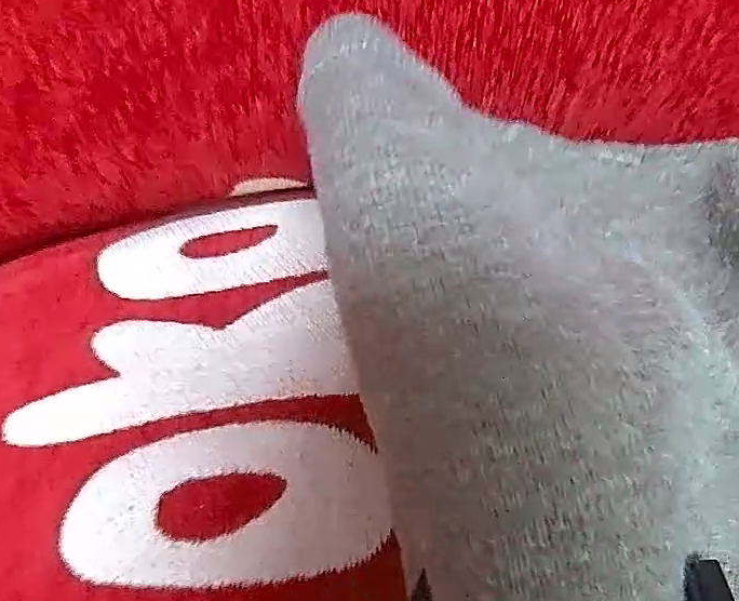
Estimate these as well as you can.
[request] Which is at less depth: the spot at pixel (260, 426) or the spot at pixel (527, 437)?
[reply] spot at pixel (527, 437)
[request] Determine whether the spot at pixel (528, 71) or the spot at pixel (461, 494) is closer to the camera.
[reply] spot at pixel (461, 494)
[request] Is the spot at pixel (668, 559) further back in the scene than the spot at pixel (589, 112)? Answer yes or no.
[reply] No
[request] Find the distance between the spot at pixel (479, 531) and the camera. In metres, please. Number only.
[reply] 0.100
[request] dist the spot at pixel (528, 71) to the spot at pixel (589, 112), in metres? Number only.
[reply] 0.037
